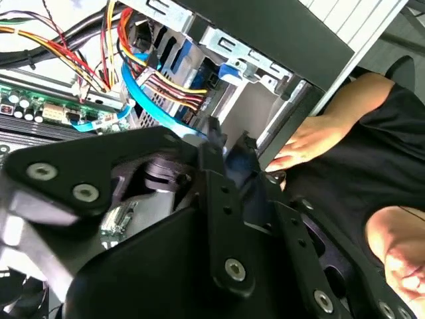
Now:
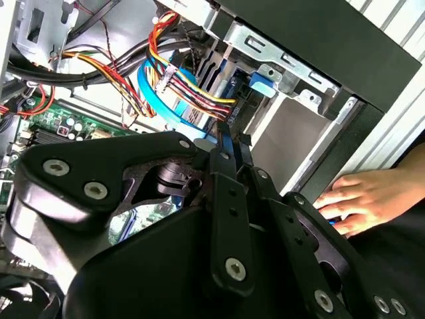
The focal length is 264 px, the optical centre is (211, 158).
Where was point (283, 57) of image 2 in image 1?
[249, 54]
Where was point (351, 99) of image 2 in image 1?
[301, 82]
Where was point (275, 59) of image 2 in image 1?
[243, 56]
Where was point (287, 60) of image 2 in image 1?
[253, 56]
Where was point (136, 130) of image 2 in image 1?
[89, 99]
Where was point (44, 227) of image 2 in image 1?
on the gripper
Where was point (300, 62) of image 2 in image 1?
[264, 56]
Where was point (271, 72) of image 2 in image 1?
[237, 63]
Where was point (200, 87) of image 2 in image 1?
[161, 62]
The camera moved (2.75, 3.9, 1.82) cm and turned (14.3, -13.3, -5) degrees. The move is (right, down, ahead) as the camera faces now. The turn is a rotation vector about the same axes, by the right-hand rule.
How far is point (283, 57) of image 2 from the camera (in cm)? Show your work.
In image 1: (249, 54)
Lens distortion: small
With the camera's turn undone = (249, 54) rotated by (-14.3, 13.3, 5) degrees = (317, 127)
Disparity in y = 127 - 57 = 70 px
Pixels from centre = 127 - 158 = -31 px
Depth = (focal length * move down - pixels from centre * move ahead) / disparity = (264 * 3.9 - (-31) * 1.82) / 70 = (1029.6 - (-56.42)) / 70 = 1086.02 / 70 = 15.5 cm
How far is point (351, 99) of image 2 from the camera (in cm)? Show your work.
In image 1: (301, 82)
Lens distortion: small
With the camera's turn undone = (301, 82) rotated by (-14.3, 13.3, 5) degrees = (376, 157)
Disparity in y = 157 - 99 = 58 px
Pixels from centre = 157 - 158 = -1 px
Depth = (focal length * move down - pixels from centre * move ahead) / disparity = (264 * 3.9 - (-1) * 1.82) / 58 = (1029.6 - (-1.82)) / 58 = 1031.42 / 58 = 17.8 cm
